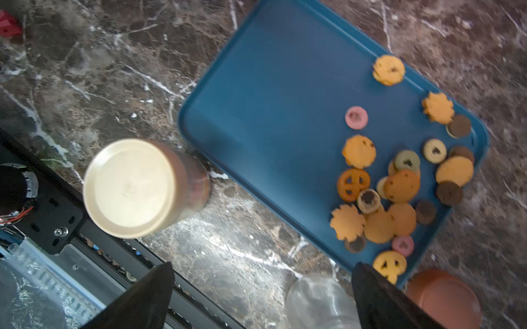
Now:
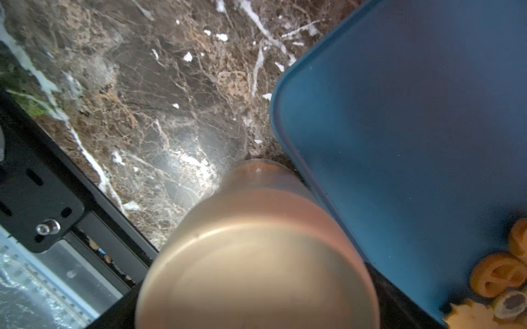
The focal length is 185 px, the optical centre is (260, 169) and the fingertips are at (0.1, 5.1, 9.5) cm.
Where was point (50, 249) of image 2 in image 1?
[62, 252]
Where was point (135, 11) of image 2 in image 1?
[105, 102]
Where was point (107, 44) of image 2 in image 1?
[92, 121]
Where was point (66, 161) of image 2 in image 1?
[71, 190]
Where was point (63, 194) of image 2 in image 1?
[70, 209]
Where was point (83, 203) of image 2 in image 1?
[81, 211]
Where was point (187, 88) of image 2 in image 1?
[135, 130]
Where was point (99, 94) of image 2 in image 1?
[89, 147]
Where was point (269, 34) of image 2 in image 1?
[173, 93]
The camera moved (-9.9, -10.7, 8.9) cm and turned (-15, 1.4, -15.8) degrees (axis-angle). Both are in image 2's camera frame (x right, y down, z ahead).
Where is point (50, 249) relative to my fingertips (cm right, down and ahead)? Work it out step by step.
Match in image 1: (62, 252)
Lens distortion: small
Without the rotation = (62, 252) rotated by (15, -1.4, 15.8) degrees = (52, 146)
Parallax in y = 146 - 249 = -103 px
Pixels from centre = 146 - 169 = -23 px
Depth = (focal length × move down - pixels from centre × move ahead) / parallax = (185 × (-10.7) - (-23) × 8.9) / (-103) = (-1979.5 - (-204.7)) / (-103) = -1774.8 / (-103) = 17.2 cm
Right of the camera ≈ -19.7 cm
Down from the camera ≈ 7.1 cm
Offset = (right, down, depth) - fingertips = (-19.7, 7.1, 17.2) - (0.1, 5.1, 9.5) = (-19.8, 2.0, 7.7) cm
Would the fingertips close on that exact spot? no
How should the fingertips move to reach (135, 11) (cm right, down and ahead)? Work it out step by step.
Match in image 1: (105, 102)
Lens distortion: small
Without the rotation = (105, 102) rotated by (15, -1.4, 15.8) degrees = (104, -15)
Parallax in x = 104 - 135 = -31 px
Pixels from centre = 104 - 260 = -156 px
Depth = (focal length × move right - pixels from centre × move ahead) / parallax = (185 × (-9.9) - (-156) × 8.9) / (-31) = (-1831.5 - (-1388.4)) / (-31) = -443.1 / (-31) = 14.3 cm
Right of the camera ≈ -9.8 cm
Down from the camera ≈ -11.5 cm
Offset = (right, down, depth) - fingertips = (-9.8, -11.5, 14.3) - (0.1, 5.1, 9.5) = (-9.9, -16.6, 4.8) cm
Would the fingertips close on that exact spot? no
